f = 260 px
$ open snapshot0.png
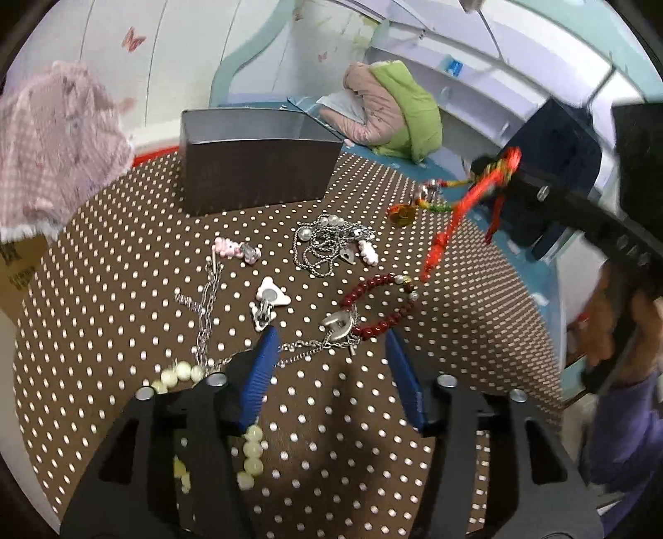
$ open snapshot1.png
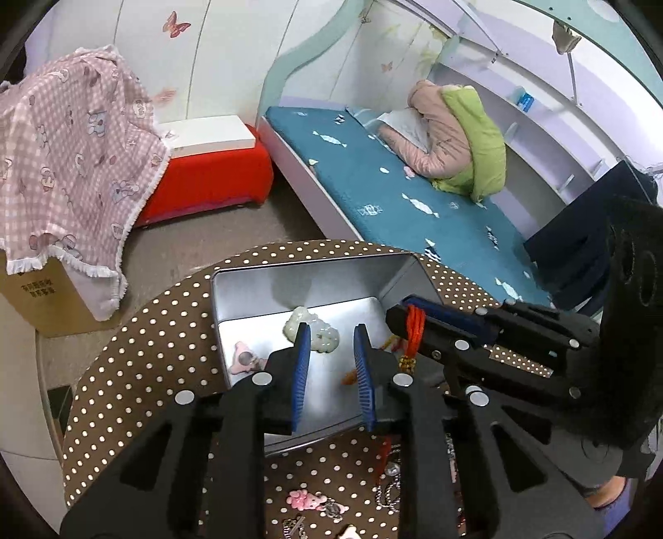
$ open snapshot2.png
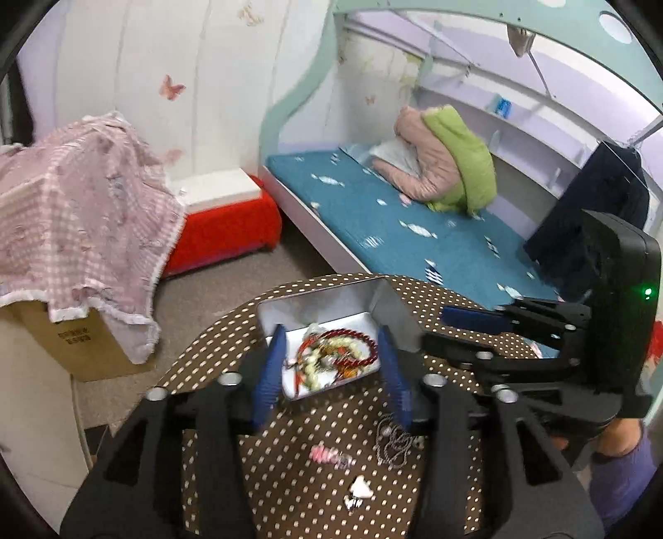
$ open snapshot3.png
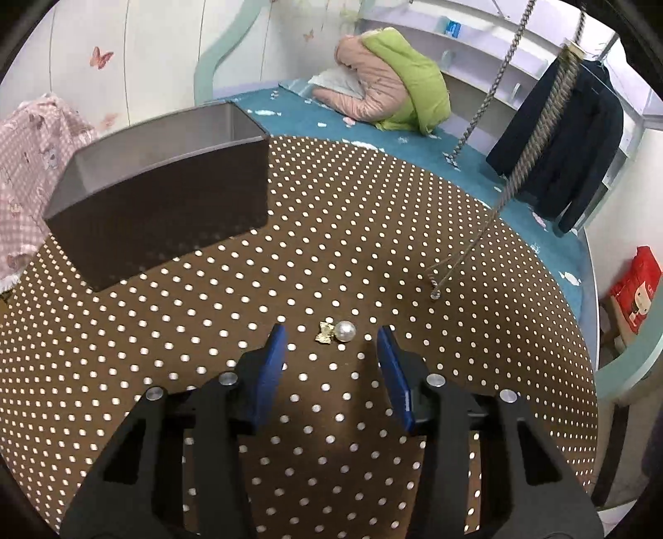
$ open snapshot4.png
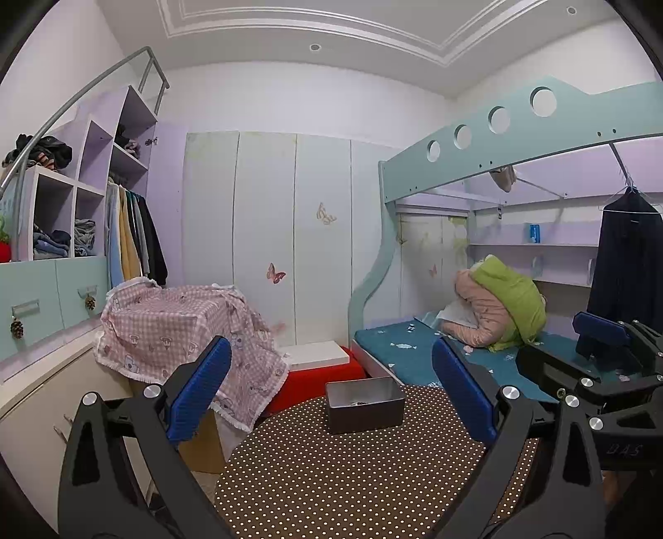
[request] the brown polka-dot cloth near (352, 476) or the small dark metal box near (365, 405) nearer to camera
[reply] Of the brown polka-dot cloth near (352, 476) and the small dark metal box near (365, 405), the one in front from the camera's view is the brown polka-dot cloth.
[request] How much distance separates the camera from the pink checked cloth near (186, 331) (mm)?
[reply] Measured from the camera, the pink checked cloth near (186, 331) is 781 millimetres away.
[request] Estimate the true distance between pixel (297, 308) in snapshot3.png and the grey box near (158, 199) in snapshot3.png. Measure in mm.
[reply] Taking depth into account, pixel (297, 308) in snapshot3.png and the grey box near (158, 199) in snapshot3.png are 99 millimetres apart.
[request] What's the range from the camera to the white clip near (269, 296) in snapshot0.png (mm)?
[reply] The range from the camera to the white clip near (269, 296) in snapshot0.png is 159 millimetres.
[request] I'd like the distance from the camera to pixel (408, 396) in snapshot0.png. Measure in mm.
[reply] The range from the camera to pixel (408, 396) in snapshot0.png is 71 millimetres.
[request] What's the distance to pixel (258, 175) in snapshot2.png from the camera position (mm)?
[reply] Pixel (258, 175) in snapshot2.png sits 1380 millimetres from the camera.
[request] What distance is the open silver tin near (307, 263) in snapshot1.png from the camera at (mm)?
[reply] The z-distance from the camera to the open silver tin near (307, 263) in snapshot1.png is 149 millimetres.
